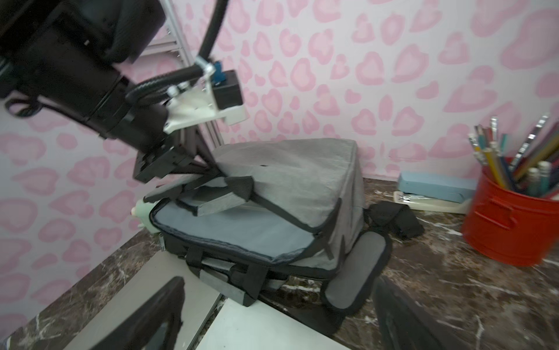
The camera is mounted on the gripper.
nearer the camera? pixel (186, 186) or pixel (171, 100)
Pixel (171, 100)
What is the distance between the camera and pixel (453, 171), in m?
Approximately 0.439 m
What's the range from the camera to pixel (122, 36), in m?
Approximately 0.170 m
